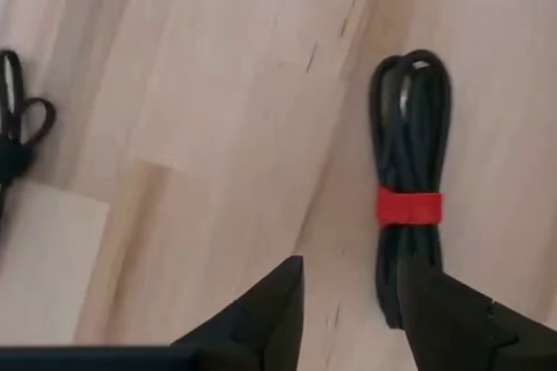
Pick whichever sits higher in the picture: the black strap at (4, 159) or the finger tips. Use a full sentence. In the picture, the black strap at (4, 159) appears higher than the finger tips.
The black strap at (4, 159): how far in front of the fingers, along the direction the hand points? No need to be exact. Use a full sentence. Looking down the gripper's axis, the fingertips are behind the black strap at (4, 159) by 3 in.
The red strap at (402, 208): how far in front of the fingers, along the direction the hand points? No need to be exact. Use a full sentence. Looking down the gripper's axis, the fingertips are behind the red strap at (402, 208) by 2 in.
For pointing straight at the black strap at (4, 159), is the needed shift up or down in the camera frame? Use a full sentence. In this camera frame, the fingers aim at the black strap at (4, 159) once they move up.
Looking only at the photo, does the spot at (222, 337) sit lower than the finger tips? Yes.
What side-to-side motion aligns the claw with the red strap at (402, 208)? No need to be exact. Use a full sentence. The lateral offset of the red strap at (402, 208) from the gripper fingertips is 1 in right.
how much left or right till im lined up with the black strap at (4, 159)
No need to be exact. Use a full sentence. The lateral shift required before the jaws line up with the black strap at (4, 159) is 6 in left.
